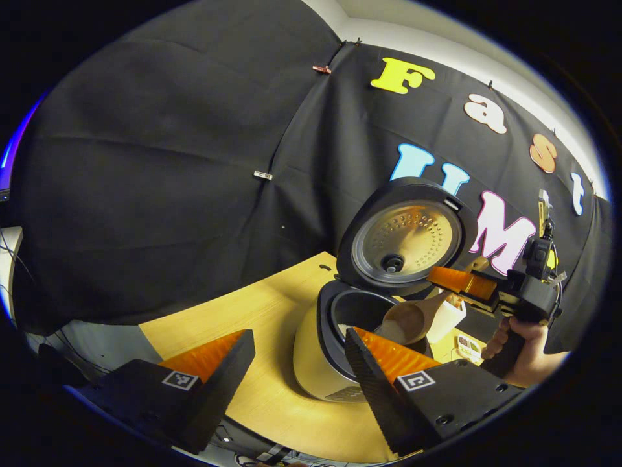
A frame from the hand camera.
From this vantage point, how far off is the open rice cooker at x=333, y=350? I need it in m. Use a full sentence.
The range from the camera to the open rice cooker at x=333, y=350 is 0.229 m.
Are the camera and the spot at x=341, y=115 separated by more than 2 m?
nope
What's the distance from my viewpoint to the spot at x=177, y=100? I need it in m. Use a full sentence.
Seen from the camera, the spot at x=177, y=100 lies at a depth of 0.393 m.
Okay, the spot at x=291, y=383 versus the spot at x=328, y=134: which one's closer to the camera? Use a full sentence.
Of the spot at x=291, y=383 and the spot at x=328, y=134, the lower depth value goes to the spot at x=291, y=383.
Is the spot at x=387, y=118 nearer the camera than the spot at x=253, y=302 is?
nope
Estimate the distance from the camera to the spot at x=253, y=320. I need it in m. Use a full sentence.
The camera sees the spot at x=253, y=320 at a depth of 0.399 m.
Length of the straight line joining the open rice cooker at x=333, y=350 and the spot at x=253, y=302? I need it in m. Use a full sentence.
A string stretched from the open rice cooker at x=333, y=350 to the spot at x=253, y=302 would measure 0.280 m.
